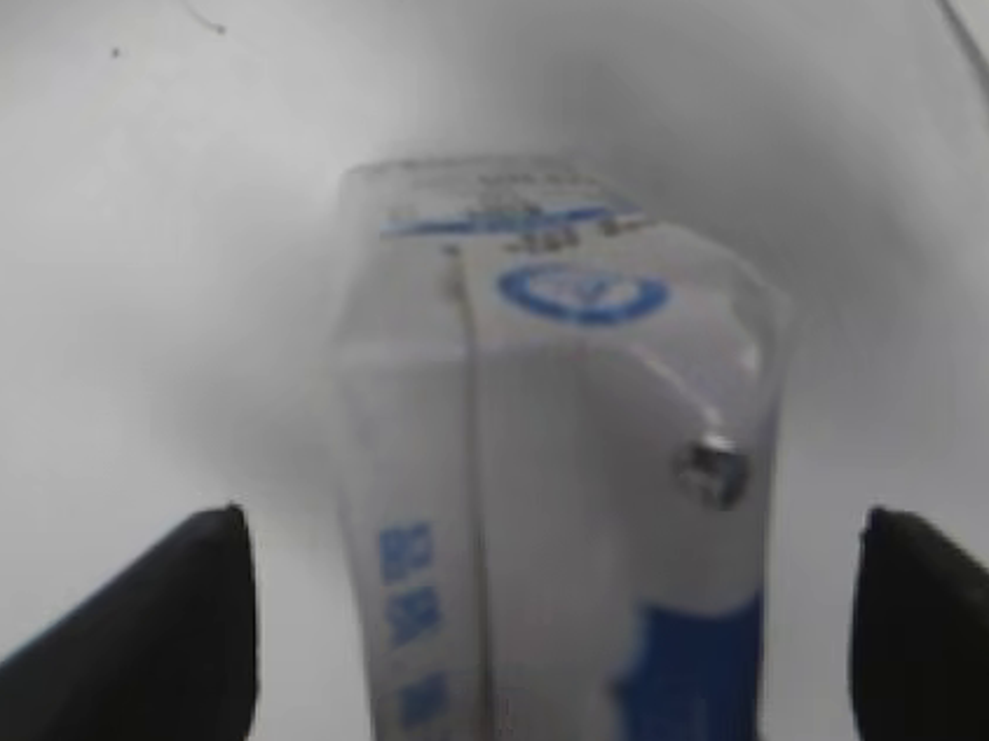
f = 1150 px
the carton at (568, 465) depth value = 8.7 cm.
required vertical fingertip shift to the carton at (568, 465), wrist frame = 3.0 cm up.
